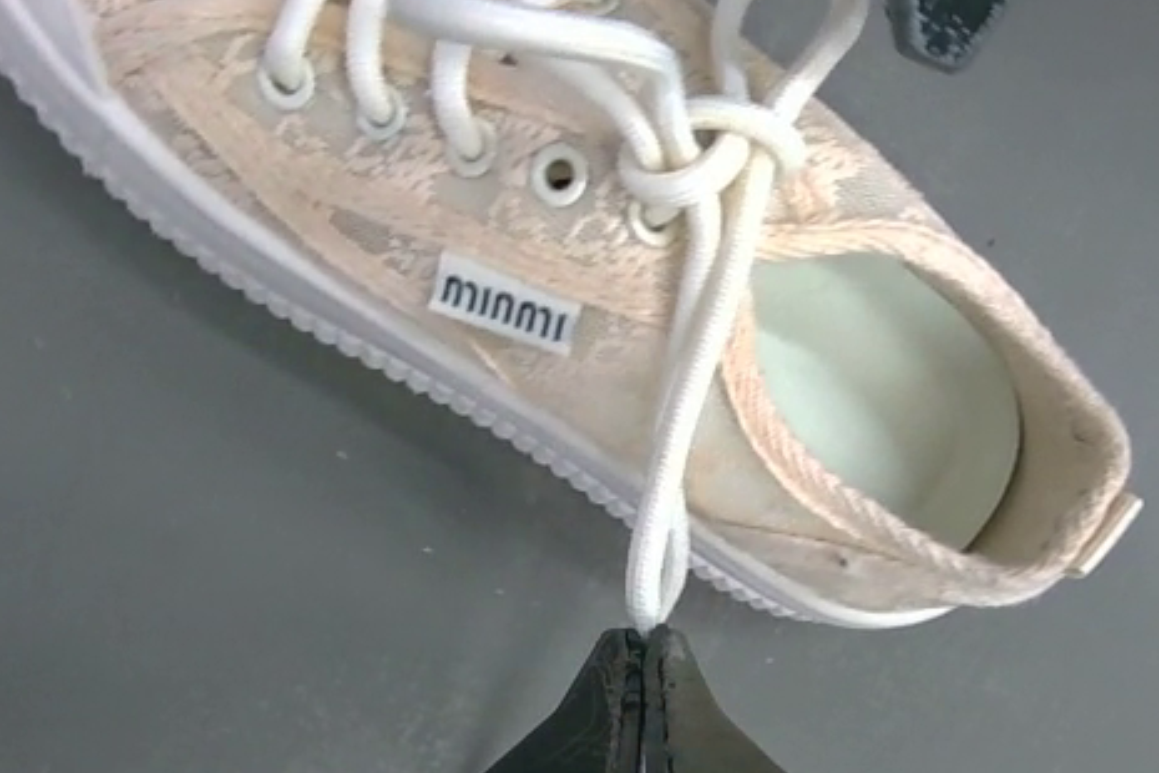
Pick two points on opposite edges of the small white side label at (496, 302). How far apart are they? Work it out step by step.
Real size: about 2.4 cm
Edge pixels: (434, 279), (572, 330)
Size in pixels = sqrt((572 - 434)^2 + (330 - 279)^2) = 147 px
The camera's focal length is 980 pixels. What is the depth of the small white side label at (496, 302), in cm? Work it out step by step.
Distance = focal length * real size / size in pixels = 980 * 2.4 / 147 = 16.0 cm
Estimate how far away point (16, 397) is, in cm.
19.5
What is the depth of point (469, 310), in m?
0.157
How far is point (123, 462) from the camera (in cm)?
20.1
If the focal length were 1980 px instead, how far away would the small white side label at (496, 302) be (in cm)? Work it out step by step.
Distance = focal length * real size / size in pixels = 1980 * 2.4 / 147 = 32.3 cm
